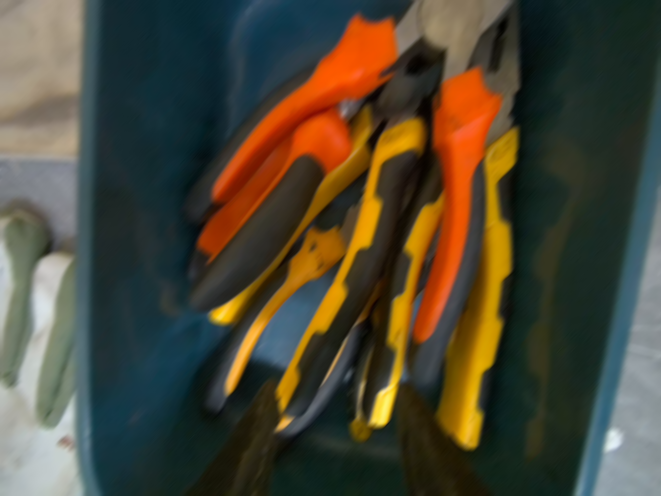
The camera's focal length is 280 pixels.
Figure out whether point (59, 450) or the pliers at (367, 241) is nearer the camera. The pliers at (367, 241)
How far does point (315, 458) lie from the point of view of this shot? About 5.7 inches
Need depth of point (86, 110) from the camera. About 3.4 inches
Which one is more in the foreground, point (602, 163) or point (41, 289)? Point (602, 163)
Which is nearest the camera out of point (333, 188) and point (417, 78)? Point (417, 78)
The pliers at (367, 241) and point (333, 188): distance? About 1.2 inches
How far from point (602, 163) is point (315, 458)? About 6.5 inches
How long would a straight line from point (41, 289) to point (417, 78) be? About 8.3 inches
